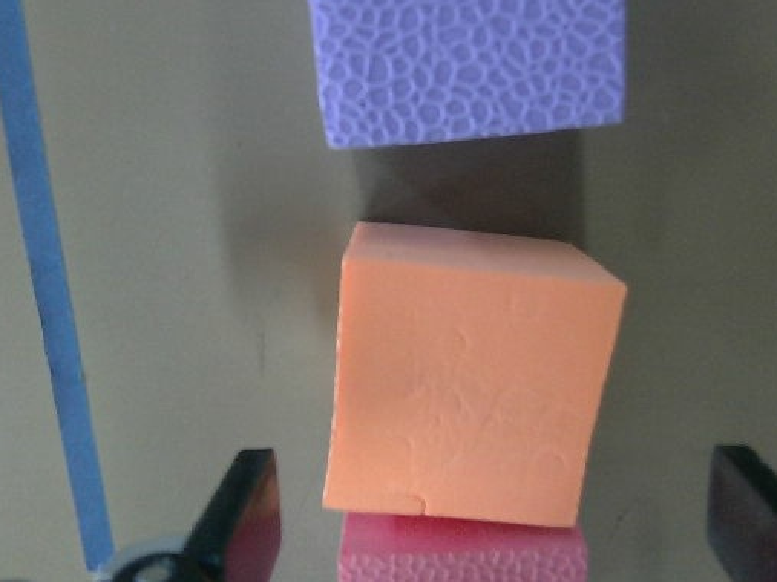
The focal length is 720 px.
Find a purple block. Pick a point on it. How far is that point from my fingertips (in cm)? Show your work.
Where the fingertips would meet: at (493, 462), depth ≈ 15.9 cm
Purple block: at (457, 31), depth ≈ 13.4 cm
Forward = object depth - fingertip depth = 13.4 - 15.9 = -2.5 cm
Right of the fingertips ≈ -0.8 cm
Down from the fingertips ≈ -8.7 cm
Distance = sqrt(forward^2 + right^2 + down^2) = sqrt((-2.5)^2 + (-0.8)^2 + (-8.7)^2) = 9.1 cm
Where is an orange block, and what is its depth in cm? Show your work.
Location: (478, 336)
Opposite edges: (337, 364), (603, 385)
Apparent size = sqrt((603 - 337)^2 + (385 - 364)^2) = 267 px
Physical size ≈ 5.9 cm
Depth = focal length * physical size / apparent size = 720 * 5.9 / 267 = 15.9 cm
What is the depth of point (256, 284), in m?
0.208
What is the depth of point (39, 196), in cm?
19.8
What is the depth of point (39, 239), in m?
0.201
